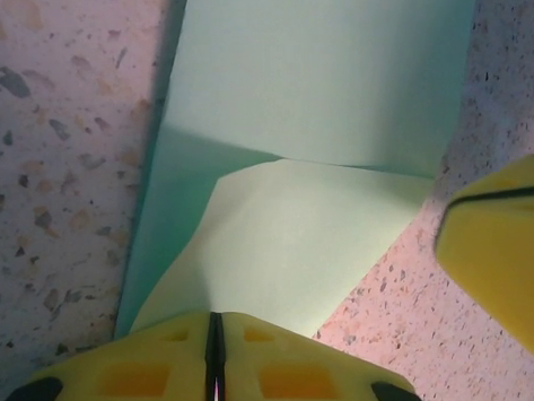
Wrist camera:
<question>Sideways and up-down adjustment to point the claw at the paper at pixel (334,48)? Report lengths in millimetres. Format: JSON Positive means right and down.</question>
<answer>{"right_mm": 27, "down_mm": -52}</answer>
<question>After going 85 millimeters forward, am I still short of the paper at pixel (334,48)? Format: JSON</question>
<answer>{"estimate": false}</answer>
